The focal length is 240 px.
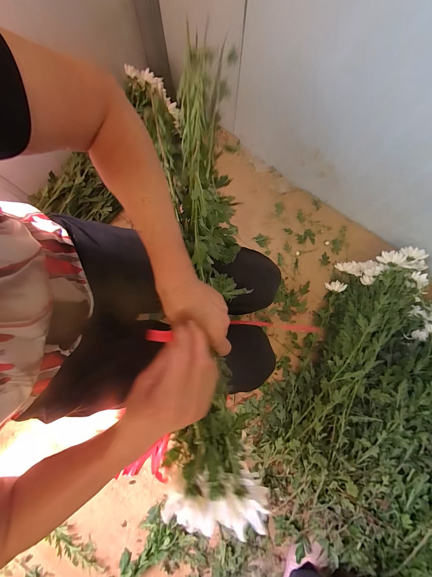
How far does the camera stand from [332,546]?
611mm

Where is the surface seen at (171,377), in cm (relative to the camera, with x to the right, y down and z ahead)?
(-4.2, 8.5, 23.2)

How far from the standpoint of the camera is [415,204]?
62.2 centimetres

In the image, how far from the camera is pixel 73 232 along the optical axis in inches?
15.52

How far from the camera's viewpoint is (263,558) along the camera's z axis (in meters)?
0.688

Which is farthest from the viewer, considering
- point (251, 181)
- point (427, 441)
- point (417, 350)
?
point (251, 181)

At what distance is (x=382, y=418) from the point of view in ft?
2.137

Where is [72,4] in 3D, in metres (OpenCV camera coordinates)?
(-0.402, -0.795, 0.682)

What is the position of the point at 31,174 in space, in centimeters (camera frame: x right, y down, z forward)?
(-58.4, -36.1, 77.0)

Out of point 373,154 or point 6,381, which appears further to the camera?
point 373,154

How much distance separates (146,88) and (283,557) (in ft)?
4.614

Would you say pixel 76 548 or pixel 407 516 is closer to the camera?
pixel 407 516

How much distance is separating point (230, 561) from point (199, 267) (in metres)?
0.858

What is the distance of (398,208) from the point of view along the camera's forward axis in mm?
663

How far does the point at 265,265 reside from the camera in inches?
16.70

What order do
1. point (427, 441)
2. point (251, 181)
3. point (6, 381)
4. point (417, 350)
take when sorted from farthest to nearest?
point (251, 181) > point (417, 350) > point (427, 441) > point (6, 381)

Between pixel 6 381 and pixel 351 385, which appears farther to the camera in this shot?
pixel 351 385

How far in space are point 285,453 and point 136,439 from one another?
0.487 meters

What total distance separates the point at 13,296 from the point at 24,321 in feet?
0.089

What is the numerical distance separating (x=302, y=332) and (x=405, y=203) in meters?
0.446

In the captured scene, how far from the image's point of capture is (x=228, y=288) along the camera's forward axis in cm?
37.5

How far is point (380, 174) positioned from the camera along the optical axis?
0.636m

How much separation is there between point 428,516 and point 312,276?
651 mm
